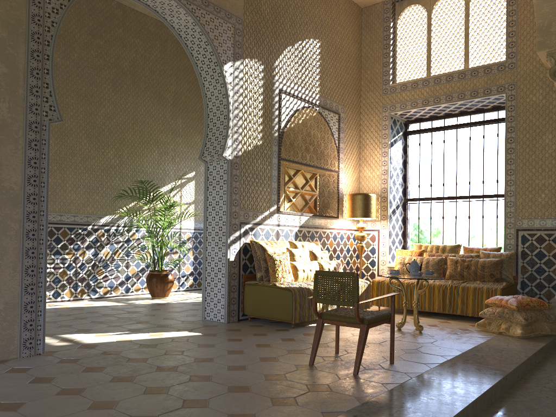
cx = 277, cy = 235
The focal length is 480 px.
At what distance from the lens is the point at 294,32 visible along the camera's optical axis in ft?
35.2

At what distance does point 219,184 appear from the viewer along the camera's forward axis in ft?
30.5

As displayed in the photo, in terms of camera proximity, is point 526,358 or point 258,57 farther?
point 258,57

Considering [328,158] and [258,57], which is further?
[328,158]

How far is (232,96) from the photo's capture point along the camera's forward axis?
9.22 metres

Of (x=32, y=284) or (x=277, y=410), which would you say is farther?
(x=32, y=284)

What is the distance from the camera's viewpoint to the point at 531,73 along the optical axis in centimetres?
1045

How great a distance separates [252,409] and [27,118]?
471cm

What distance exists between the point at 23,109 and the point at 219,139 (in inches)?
147

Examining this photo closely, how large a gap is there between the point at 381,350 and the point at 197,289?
9.18m

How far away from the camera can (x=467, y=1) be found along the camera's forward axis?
38.0 ft

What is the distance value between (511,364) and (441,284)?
4.01m

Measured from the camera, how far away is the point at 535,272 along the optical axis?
33.9 ft

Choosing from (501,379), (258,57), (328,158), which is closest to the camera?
(501,379)

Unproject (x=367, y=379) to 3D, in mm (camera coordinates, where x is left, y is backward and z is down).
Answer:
(-1017, -5474, 1645)

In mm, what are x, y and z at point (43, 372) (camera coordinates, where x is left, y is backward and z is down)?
(2711, -5562, 1583)

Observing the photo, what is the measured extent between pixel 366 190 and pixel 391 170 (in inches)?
33.2

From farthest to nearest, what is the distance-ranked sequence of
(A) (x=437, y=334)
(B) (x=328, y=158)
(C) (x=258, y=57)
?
(B) (x=328, y=158), (C) (x=258, y=57), (A) (x=437, y=334)

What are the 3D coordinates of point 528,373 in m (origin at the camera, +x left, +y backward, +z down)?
(-3.44, -6.60, 1.89)

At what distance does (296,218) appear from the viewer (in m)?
10.8

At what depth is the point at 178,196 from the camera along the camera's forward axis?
14.6m

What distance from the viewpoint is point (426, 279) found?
8320 millimetres

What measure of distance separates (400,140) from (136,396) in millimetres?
10430
